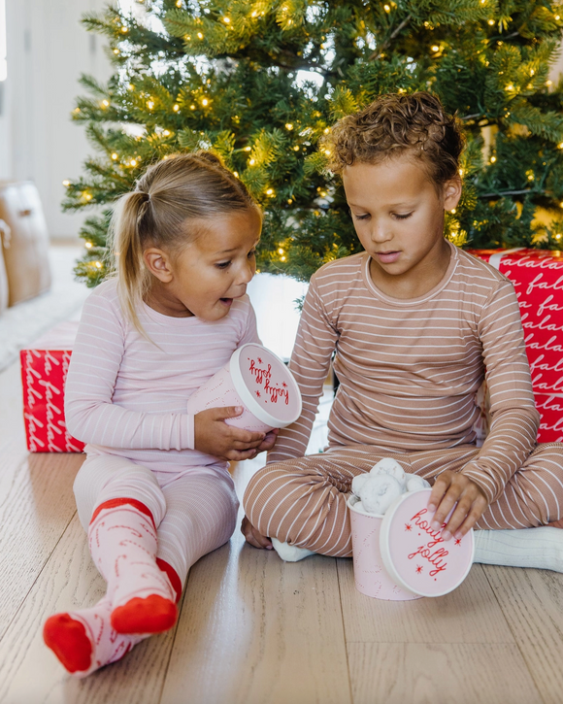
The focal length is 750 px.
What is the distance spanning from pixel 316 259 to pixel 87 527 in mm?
640

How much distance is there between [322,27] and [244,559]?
37.5 inches

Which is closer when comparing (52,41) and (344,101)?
(344,101)

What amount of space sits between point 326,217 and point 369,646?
867 mm

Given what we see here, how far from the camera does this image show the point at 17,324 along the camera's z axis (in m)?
2.55

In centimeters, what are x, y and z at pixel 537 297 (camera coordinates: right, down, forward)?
(45, -10, 131)

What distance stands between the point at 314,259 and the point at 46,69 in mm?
4261

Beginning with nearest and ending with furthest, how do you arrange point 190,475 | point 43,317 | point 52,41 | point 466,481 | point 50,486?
1. point 466,481
2. point 190,475
3. point 50,486
4. point 43,317
5. point 52,41

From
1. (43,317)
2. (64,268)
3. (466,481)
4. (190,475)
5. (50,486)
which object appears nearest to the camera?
(466,481)

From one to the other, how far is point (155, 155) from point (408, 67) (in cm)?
54

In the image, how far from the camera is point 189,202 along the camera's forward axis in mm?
1091

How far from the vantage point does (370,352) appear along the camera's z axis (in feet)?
3.91

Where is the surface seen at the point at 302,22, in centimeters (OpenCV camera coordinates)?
(4, -60, 135)

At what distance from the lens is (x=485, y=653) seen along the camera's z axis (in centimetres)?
83

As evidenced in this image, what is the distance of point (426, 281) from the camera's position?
1.16 metres

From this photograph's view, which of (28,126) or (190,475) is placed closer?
(190,475)

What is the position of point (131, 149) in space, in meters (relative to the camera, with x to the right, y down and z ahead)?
(-0.30, -0.40, 1.48)

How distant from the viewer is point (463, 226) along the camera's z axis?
4.91 ft

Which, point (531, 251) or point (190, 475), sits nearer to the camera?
point (190, 475)

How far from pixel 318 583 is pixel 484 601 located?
22 centimetres

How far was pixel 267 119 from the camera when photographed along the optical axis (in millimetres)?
1508

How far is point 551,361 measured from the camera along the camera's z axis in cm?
132

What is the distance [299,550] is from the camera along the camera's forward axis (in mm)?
1058
